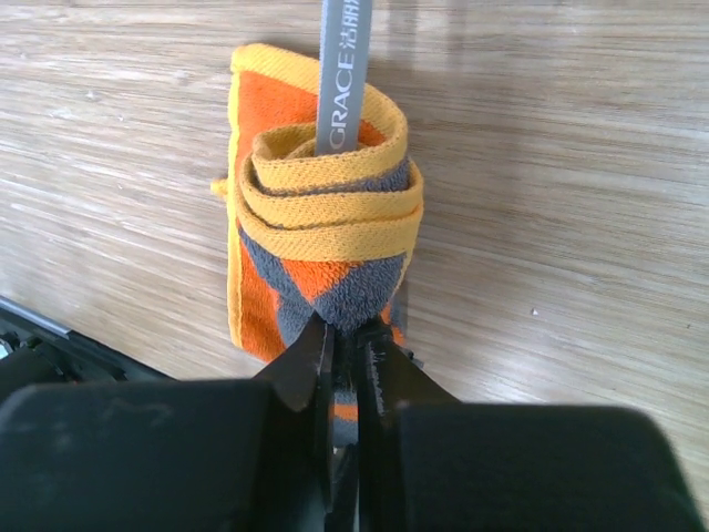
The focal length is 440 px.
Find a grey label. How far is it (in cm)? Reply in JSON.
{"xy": [346, 28], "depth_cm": 10.0}
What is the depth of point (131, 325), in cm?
31.7
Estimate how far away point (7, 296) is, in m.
0.41
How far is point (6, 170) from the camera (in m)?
0.29
